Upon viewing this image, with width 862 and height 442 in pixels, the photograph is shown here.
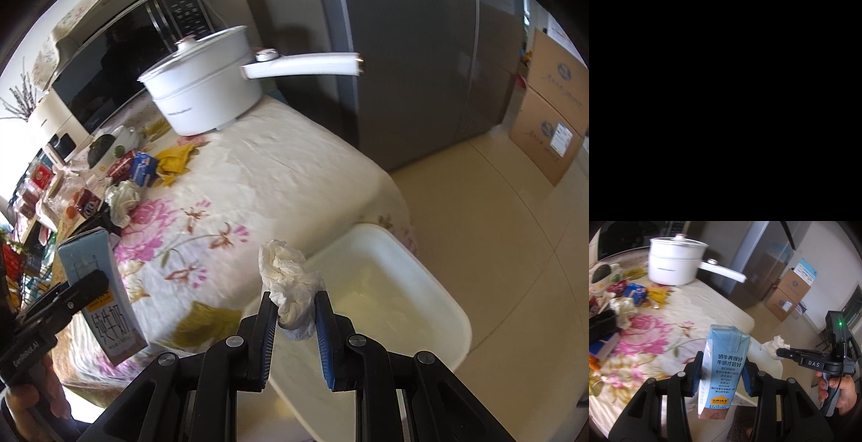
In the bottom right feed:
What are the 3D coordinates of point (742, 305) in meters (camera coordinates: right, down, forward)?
(0.167, -0.178, 0.801)

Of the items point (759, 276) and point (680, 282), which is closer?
point (680, 282)

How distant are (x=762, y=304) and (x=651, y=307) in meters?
1.265

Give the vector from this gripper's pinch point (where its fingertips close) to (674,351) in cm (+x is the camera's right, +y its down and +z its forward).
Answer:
(-9.9, 1.5, 7.5)

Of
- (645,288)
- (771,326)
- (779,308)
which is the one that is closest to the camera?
(645,288)

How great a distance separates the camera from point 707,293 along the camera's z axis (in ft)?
1.308

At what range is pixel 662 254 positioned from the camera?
234 mm

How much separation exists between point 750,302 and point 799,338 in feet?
3.033

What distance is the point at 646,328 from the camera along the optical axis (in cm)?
21.0

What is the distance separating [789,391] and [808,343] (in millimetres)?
1780

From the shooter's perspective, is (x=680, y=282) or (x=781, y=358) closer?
(x=781, y=358)

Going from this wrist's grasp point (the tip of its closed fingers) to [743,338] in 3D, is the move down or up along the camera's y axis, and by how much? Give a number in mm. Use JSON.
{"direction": "up", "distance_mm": 26}

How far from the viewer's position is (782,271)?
92.5 centimetres

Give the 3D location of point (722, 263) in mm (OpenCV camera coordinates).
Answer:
(9, -337, 474)

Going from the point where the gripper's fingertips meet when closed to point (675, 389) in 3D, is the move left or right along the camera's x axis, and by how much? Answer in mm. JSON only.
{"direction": "left", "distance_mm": 31}

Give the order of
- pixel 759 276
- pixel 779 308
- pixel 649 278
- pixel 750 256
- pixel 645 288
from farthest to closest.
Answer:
pixel 779 308
pixel 759 276
pixel 750 256
pixel 649 278
pixel 645 288

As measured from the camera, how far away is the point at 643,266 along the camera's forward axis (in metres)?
0.364

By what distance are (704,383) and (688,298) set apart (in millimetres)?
307

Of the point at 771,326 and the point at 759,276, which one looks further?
the point at 771,326

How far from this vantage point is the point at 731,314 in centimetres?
36.1

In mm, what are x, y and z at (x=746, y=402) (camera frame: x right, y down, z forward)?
(78, 232, 256)

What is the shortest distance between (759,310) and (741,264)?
2.527 feet

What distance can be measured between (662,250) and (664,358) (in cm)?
31.9

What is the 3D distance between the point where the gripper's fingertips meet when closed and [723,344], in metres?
0.049

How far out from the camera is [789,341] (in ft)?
3.244

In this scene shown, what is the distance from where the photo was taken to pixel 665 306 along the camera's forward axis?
27.6 centimetres

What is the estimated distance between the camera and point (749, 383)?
7.3cm
